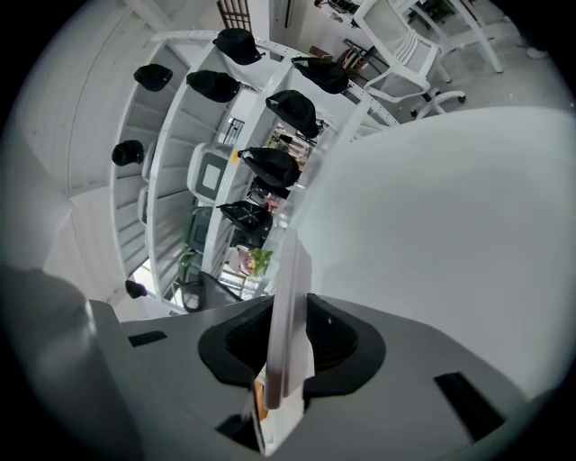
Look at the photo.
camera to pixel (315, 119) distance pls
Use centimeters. 47 cm
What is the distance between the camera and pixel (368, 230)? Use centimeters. 20 cm
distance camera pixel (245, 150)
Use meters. 0.52 m
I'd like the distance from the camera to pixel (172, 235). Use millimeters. 925 mm
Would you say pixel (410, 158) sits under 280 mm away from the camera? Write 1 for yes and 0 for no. 1
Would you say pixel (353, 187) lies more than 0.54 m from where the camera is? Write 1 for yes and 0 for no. 0
